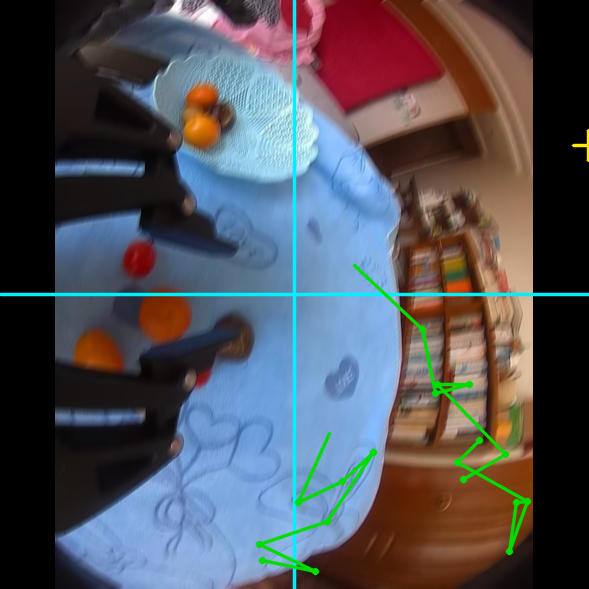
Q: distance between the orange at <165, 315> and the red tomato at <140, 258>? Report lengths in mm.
~46 millimeters
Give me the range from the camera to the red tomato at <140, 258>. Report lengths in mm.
~134 millimeters
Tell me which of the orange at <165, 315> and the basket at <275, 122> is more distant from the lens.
the basket
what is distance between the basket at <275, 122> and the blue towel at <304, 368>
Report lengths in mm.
~336 millimeters
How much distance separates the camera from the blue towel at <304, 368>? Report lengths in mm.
~257 millimeters
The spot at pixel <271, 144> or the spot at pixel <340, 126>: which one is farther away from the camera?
the spot at pixel <340, 126>
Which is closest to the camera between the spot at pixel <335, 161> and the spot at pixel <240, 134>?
the spot at pixel <240, 134>
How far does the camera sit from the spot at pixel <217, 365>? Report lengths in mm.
~185 millimeters
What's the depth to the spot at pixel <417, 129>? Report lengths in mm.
~3550 millimeters
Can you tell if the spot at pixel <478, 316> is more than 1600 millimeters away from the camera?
no
